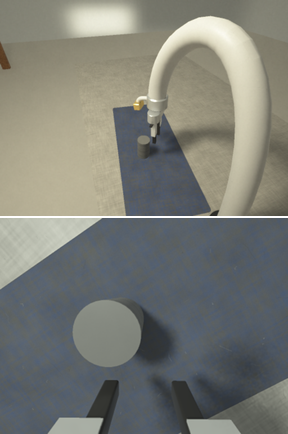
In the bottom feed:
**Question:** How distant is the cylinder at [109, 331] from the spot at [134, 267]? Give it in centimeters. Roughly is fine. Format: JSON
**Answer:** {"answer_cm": 9}

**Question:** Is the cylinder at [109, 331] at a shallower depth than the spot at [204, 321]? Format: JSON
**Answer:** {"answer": true}

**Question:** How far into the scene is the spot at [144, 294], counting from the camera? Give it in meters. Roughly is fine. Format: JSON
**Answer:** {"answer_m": 0.19}

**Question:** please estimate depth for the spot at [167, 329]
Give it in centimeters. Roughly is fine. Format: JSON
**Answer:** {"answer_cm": 19}

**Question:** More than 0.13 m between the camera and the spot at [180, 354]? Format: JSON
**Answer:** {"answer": true}

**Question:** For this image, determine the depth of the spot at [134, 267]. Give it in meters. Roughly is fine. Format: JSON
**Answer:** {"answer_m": 0.18}

